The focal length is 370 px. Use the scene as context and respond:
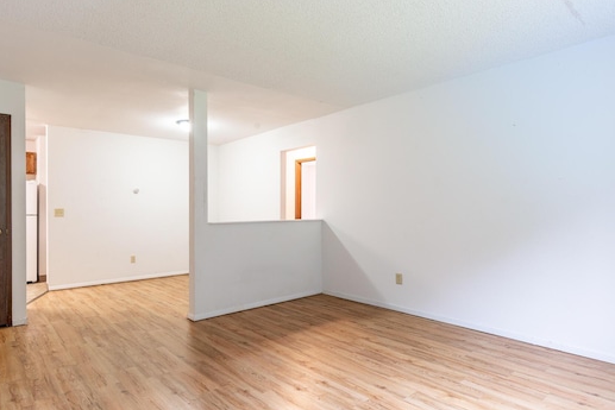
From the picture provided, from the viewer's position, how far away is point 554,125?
3.11m

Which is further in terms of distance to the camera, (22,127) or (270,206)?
(270,206)

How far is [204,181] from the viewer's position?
3.78 m

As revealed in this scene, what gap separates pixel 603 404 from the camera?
2241 mm

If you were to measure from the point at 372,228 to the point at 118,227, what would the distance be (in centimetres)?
391

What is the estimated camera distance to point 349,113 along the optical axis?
4.68 m

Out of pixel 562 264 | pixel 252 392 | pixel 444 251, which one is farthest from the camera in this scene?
pixel 444 251

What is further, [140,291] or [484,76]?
[140,291]

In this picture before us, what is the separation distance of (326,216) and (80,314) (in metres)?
3.08

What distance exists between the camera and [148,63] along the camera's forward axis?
3.08m

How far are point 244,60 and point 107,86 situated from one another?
1.55 meters

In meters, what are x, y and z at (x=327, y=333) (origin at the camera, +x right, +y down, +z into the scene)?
(0.17, 1.16, 3.38)

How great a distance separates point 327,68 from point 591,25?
6.06 feet

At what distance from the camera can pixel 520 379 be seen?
99.7 inches

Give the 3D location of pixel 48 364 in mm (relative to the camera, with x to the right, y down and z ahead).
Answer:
(-1861, 1142, 2543)

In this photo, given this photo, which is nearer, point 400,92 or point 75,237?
point 400,92

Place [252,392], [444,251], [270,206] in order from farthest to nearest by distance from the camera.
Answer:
[270,206]
[444,251]
[252,392]

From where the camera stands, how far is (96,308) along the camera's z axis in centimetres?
410

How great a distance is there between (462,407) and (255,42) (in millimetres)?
2710

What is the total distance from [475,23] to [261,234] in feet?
9.37

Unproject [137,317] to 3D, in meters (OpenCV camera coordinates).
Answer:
(-1.77, 1.18, 3.76)

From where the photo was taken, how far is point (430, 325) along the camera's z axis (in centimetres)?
369

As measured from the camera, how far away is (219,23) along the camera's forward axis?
8.00 ft
